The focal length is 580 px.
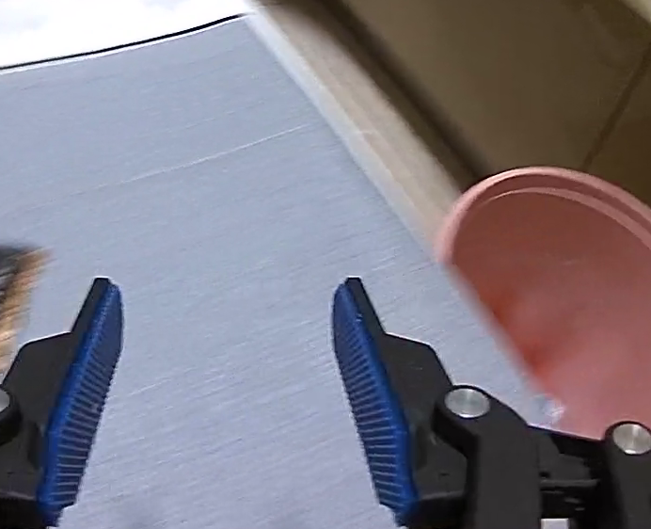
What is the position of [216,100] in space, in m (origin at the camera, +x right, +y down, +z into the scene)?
(-0.064, -0.097, 0.330)

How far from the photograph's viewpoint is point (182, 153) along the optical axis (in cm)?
30.3

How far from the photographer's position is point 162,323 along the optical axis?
0.803 feet

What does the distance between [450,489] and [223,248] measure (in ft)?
0.707

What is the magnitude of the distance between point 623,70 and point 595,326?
0.790 feet

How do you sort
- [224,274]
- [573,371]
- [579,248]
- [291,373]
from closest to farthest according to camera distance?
[291,373]
[224,274]
[579,248]
[573,371]

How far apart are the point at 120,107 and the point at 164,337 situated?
0.496 ft

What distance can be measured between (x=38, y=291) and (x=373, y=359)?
0.196 metres

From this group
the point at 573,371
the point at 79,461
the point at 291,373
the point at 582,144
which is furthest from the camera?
the point at 582,144

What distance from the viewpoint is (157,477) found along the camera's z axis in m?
0.206

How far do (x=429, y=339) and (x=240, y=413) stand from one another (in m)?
0.090

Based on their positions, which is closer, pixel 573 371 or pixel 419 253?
pixel 419 253

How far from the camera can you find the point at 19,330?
224 mm

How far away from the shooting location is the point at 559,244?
0.468 m

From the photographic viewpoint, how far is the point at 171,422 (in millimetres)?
221

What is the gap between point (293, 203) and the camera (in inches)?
11.63

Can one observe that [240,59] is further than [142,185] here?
Yes

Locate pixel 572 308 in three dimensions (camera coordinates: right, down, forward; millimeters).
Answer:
(227, 48, 500)

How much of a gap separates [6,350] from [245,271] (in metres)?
0.114

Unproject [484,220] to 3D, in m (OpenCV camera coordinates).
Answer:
(0.118, -0.029, 0.421)

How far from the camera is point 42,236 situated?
0.833 feet

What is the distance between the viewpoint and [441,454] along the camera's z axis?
77mm

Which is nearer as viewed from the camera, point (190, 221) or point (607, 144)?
point (190, 221)
